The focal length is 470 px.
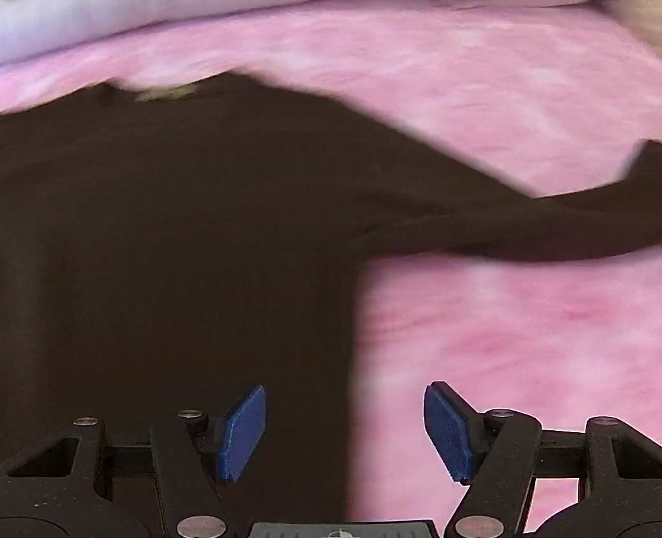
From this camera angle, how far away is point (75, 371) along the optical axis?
0.290 metres

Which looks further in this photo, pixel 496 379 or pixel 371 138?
pixel 371 138

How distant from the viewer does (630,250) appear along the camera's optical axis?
0.387 metres

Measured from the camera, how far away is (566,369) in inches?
12.38

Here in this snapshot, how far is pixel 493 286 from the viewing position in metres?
0.358

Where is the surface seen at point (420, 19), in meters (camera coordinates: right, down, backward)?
(0.136, -0.379, -0.645)

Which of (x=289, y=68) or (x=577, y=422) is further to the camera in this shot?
(x=289, y=68)

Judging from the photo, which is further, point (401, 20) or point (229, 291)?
point (401, 20)

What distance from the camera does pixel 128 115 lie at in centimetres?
46.7

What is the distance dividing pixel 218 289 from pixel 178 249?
0.052m

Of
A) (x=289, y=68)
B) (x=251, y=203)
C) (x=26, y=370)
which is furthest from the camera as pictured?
(x=289, y=68)

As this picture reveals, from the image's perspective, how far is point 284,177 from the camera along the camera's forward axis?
0.415m

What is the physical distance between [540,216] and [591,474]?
369 mm

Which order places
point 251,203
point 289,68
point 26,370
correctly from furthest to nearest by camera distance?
point 289,68, point 251,203, point 26,370

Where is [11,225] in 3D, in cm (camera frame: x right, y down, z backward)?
(-29.2, -4.2, -36.5)

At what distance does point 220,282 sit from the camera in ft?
1.127

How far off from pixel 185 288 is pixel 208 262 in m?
0.028

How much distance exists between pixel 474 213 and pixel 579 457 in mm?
341

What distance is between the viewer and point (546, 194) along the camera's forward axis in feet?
1.427

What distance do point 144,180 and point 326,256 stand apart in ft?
0.607

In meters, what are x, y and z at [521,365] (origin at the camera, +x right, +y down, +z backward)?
(0.135, 0.068, -0.316)

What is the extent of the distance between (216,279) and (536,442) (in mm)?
294

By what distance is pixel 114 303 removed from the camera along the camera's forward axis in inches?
12.83
